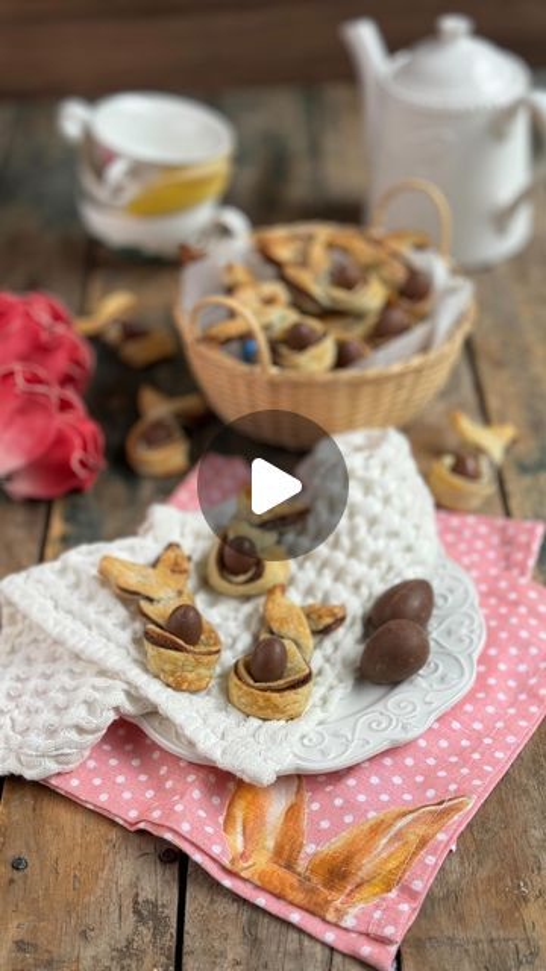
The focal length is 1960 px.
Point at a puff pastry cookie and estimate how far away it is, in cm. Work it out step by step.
Location: (167, 618)
Edges: (140, 563), (203, 688)
Span in pixels = √((203 − 140)² + (688 − 563)²) = 140 px
Actual span ≈ 8.5 cm
Distance = focal length × actual span ÷ span in pixels = 1960 × 8.5 ÷ 140 = 119.0 cm
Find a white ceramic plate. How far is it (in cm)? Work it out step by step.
Location: (382, 704)
Edges: (197, 762), (483, 637)
Span in pixels = √((483 − 197)² + (762 − 637)²) = 312 px
Actual span ≈ 18.9 cm
Distance = focal length × actual span ÷ span in pixels = 1960 × 18.9 ÷ 312 = 118.7 cm
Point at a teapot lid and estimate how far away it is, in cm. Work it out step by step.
Location: (458, 69)
Edges: (392, 62), (528, 73)
Span in pixels = √((528 − 392)² + (73 − 62)²) = 136 px
Actual span ≈ 11.1 cm
Distance = focal length × actual span ÷ span in pixels = 1960 × 11.1 ÷ 136 = 160.0 cm
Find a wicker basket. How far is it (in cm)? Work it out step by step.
Location: (320, 389)
Edges: (208, 401), (469, 331)
Span in pixels = √((469 − 208)² + (401 − 331)²) = 270 px
Actual span ≈ 19.2 cm
Distance = focal length × actual span ÷ span in pixels = 1960 × 19.2 ÷ 270 = 139.4 cm
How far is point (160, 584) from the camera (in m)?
1.225
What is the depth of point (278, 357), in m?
1.382
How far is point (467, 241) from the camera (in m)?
1.647
